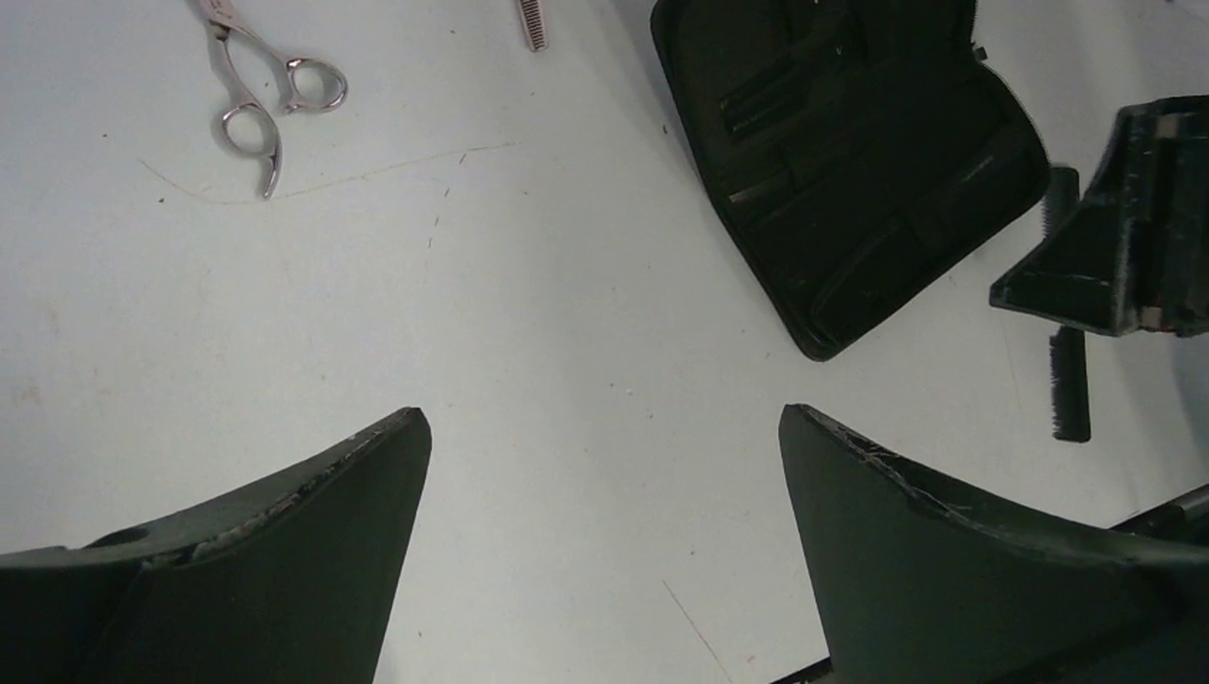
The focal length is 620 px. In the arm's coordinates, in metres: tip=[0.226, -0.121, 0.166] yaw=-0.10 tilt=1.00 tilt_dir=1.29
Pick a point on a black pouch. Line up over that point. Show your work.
Black pouch: pixel (867, 143)
Where the gripper would land: (522, 416)
Offset right in the picture ≈ 0.202 m
Offset up in the picture ≈ 0.158 m
Picture right, in the arm's axes = (cos(yaw), sin(yaw)) = (cos(-0.10), sin(-0.10)) = (0.995, -0.100)
Picture up, in the arm's axes = (-sin(yaw), cos(yaw)) = (0.100, 0.995)
Move = offset right × picture right + offset up × picture up = 0.202 × (0.995, -0.100) + 0.158 × (0.100, 0.995) = (0.217, 0.137) m
New position = tip + move = (0.226, -0.121) + (0.217, 0.137) = (0.443, 0.016) m
Length of the move = √(0.217² + 0.137²) = 0.257 m
Lined up already (within 0.02 m)? 0.257 ≥ 0.02, so no
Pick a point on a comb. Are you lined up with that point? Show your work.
Comb: pixel (535, 27)
Where the gripper would land: (522, 416)
Offset right in the picture ≈ 0.005 m
Offset up in the picture ≈ 0.201 m
Picture right, in the arm's axes = (cos(yaw), sin(yaw)) = (cos(-0.10), sin(-0.10)) = (0.995, -0.100)
Picture up, in the arm's axes = (-sin(yaw), cos(yaw)) = (0.100, 0.995)
Move = offset right × picture right + offset up × picture up = 0.005 × (0.995, -0.100) + 0.201 × (0.100, 0.995) = (0.025, 0.199) m
New position = tip + move = (0.226, -0.121) + (0.025, 0.199) = (0.251, 0.078) m
Length of the move = √(0.025² + 0.199²) = 0.201 m
Lined up (within 0.02 m)? 0.201 ≥ 0.02, so no
